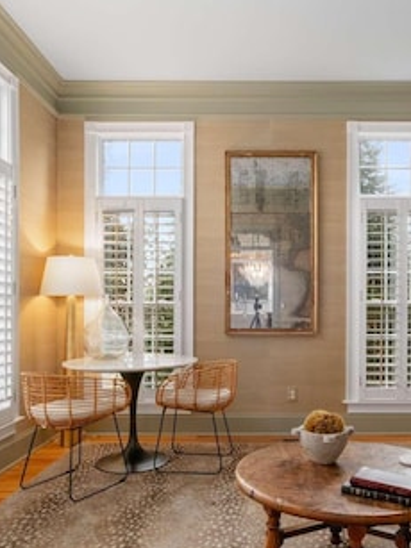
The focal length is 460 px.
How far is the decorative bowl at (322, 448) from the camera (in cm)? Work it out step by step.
Opposite edges: (291, 432), (352, 433)
Physical size ≈ 26.3 cm
Size in pixels = sqrt((352 - 291)^2 + (433 - 432)^2) = 61 px
Distance = focal length * physical size / size in pixels = 460 * 26.3 / 61 = 198.3 cm
